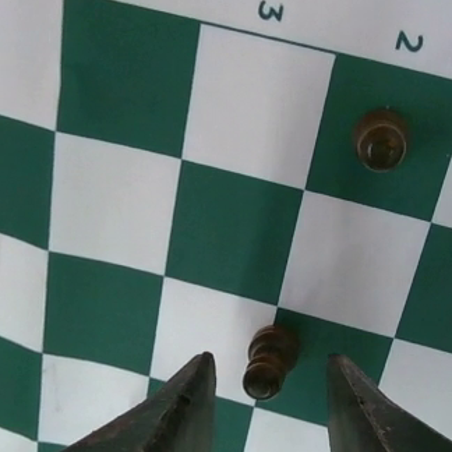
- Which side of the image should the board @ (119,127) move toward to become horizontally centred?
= right
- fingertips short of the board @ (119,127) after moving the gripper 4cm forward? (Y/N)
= Y
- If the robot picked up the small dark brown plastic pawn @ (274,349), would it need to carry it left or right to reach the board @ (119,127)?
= left
